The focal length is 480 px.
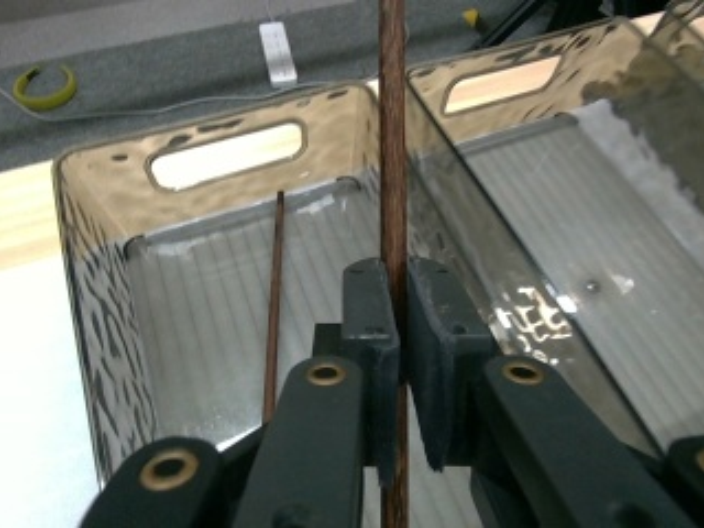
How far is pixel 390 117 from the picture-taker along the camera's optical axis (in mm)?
88

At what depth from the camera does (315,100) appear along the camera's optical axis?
0.24 meters

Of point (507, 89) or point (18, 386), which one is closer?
point (18, 386)

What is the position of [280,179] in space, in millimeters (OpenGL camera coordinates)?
(-43, 51, -289)

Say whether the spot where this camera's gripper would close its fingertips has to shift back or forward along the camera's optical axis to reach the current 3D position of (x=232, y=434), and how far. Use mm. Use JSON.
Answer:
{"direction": "forward", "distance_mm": 116}

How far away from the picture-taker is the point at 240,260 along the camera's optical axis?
27.6cm

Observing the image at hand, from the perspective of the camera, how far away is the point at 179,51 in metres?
1.35

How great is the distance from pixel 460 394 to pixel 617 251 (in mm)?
263

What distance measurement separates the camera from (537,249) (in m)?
0.29

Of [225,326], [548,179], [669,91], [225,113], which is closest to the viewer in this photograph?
[225,113]

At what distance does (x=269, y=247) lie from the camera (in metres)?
0.28

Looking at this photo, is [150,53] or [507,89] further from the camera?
[150,53]

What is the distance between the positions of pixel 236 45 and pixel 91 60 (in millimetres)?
399

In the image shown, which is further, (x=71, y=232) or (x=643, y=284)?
(x=643, y=284)

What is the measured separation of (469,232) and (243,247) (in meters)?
0.13

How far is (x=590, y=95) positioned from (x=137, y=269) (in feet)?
1.04

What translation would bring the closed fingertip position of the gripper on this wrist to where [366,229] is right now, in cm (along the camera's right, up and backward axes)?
(-0.2, 2.8, -17.6)

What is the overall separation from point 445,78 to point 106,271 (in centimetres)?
20.7

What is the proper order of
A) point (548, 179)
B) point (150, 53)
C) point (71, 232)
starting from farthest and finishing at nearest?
1. point (150, 53)
2. point (548, 179)
3. point (71, 232)

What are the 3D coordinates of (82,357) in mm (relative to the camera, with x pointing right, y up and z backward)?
(-94, -33, -167)

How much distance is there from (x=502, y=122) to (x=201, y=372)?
9.97 inches

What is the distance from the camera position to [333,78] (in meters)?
1.32

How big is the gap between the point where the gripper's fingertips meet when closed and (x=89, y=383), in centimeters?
11.8

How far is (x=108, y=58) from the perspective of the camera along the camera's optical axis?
1328 millimetres

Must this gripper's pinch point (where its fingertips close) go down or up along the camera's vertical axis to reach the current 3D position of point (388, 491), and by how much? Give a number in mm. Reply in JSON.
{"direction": "down", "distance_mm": 38}

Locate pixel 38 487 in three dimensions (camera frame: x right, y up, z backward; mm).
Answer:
(-143, -102, -217)

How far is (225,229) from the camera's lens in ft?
0.94
